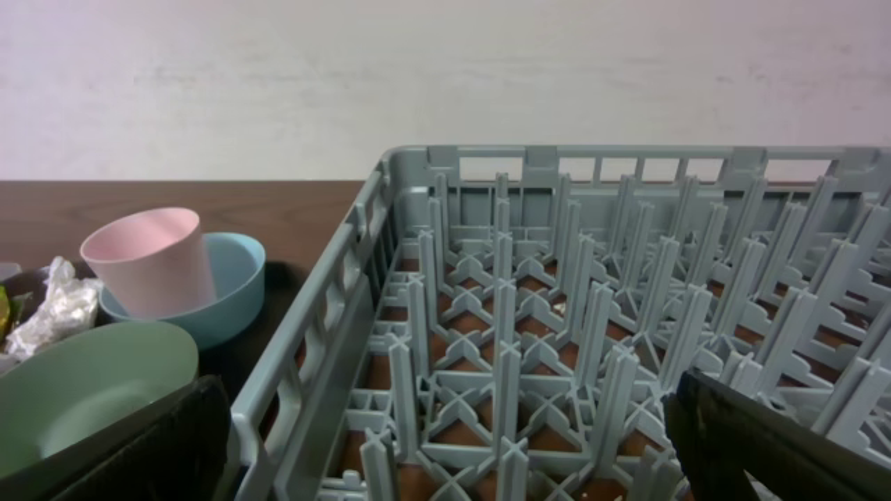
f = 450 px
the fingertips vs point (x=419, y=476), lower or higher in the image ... higher
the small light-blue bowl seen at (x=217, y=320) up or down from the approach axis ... down
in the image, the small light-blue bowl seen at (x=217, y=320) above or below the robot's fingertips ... above
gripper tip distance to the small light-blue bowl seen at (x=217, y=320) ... 294 mm
